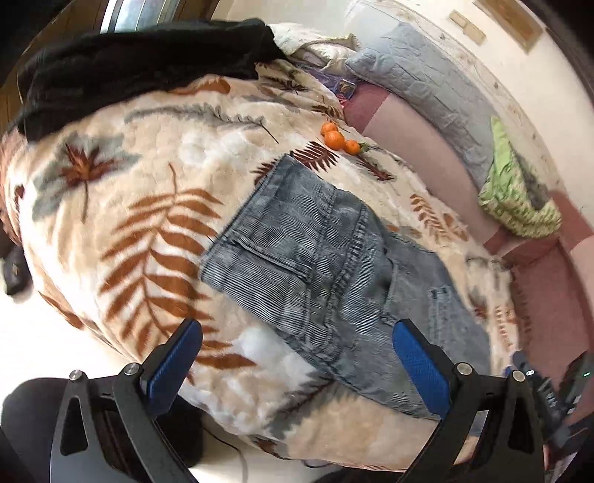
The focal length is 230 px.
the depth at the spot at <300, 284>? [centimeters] Roughly 14.7 cm.
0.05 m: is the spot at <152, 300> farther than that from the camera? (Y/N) Y.
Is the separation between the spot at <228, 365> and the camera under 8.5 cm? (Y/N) N.
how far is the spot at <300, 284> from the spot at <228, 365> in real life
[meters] Roughly 0.075 m.
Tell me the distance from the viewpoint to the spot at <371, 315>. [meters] Roughly 0.168 m.
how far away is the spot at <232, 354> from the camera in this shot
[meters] Roughly 0.143 m.
